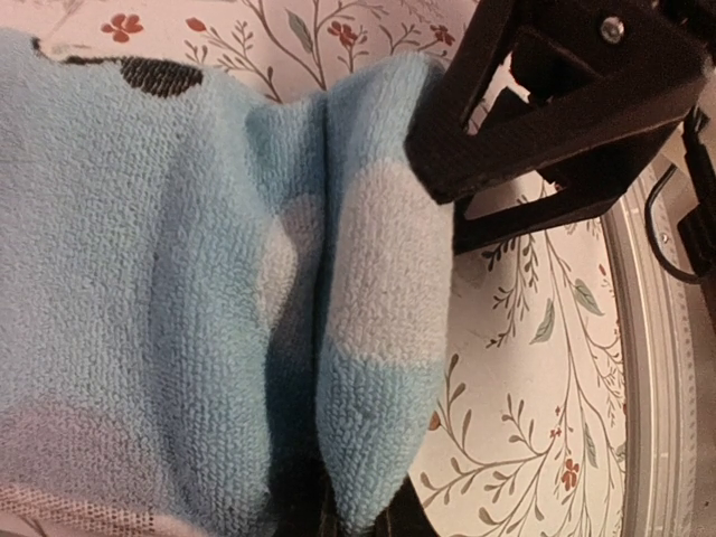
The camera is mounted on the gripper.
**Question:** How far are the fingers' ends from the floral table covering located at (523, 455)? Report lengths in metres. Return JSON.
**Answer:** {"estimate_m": 0.08}

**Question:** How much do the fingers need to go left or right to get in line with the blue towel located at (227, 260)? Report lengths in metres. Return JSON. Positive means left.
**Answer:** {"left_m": 0.03}

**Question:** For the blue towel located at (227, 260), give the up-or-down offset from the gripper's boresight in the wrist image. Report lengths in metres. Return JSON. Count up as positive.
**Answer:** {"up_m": 0.05}

